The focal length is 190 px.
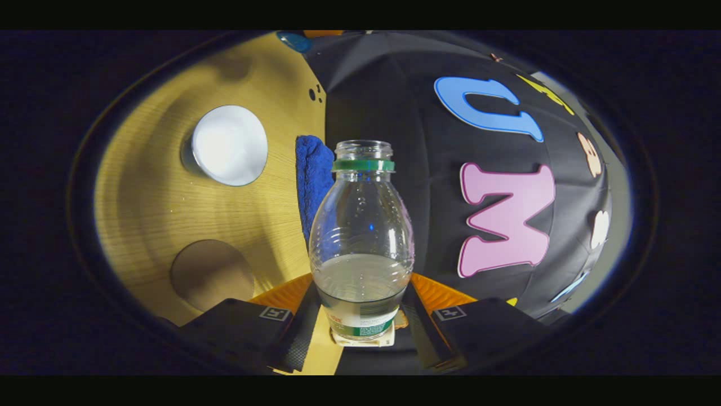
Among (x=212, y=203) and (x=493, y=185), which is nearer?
(x=212, y=203)

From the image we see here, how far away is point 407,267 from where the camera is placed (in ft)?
0.33

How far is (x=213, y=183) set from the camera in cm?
12.5

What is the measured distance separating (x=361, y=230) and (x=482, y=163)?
449 millimetres

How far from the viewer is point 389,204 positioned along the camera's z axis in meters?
0.10

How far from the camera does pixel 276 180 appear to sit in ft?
0.81

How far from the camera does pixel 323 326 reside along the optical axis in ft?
1.11

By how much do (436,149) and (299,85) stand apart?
37.0cm

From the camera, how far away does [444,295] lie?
9.3 cm

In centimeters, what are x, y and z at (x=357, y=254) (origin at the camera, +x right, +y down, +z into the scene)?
(-0.2, 2.8, 9.0)

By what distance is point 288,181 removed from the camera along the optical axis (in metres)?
0.28

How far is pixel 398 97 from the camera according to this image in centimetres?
37.5

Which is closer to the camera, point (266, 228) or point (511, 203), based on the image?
point (266, 228)

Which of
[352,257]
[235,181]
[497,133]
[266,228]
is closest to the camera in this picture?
[352,257]

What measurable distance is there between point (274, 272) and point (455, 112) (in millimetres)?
559

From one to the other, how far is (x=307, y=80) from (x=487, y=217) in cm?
59.9

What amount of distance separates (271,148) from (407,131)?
1.124 ft

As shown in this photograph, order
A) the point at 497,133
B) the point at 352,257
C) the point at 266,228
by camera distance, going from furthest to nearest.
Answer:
the point at 497,133
the point at 266,228
the point at 352,257

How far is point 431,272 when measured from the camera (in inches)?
18.29

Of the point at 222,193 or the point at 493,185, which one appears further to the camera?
the point at 493,185

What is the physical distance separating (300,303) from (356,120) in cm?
49.1

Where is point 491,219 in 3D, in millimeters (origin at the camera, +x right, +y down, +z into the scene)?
(348, 37, 384)

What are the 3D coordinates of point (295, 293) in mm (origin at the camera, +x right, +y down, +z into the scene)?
(-44, 65, 101)
